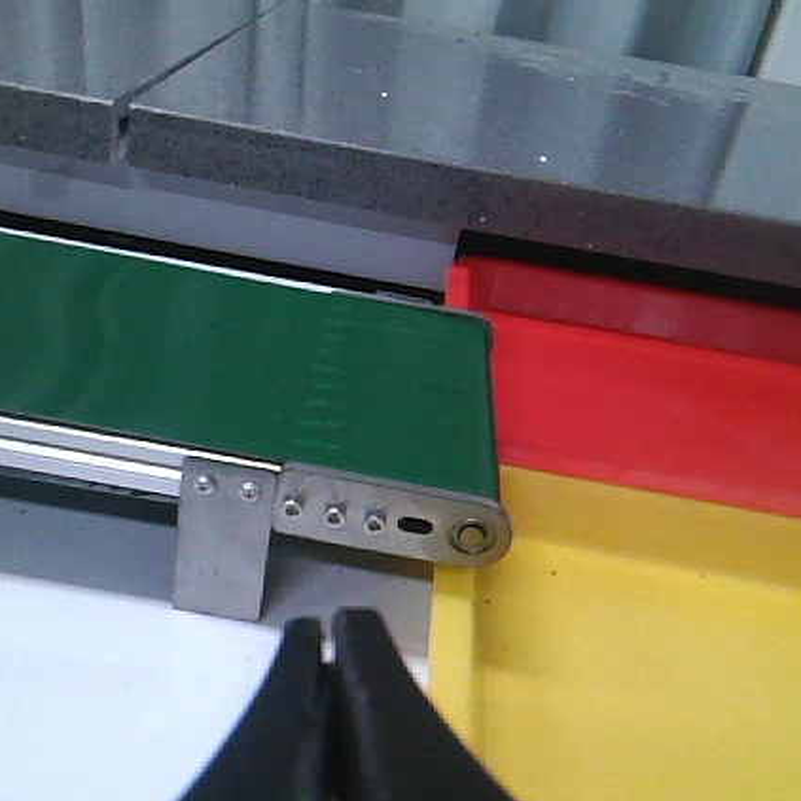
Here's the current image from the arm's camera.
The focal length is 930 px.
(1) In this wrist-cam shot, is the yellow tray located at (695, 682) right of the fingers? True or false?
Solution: true
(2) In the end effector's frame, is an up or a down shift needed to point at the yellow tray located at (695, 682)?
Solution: You'd move down.
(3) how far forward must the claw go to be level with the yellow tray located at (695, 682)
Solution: It's 0.20 m.
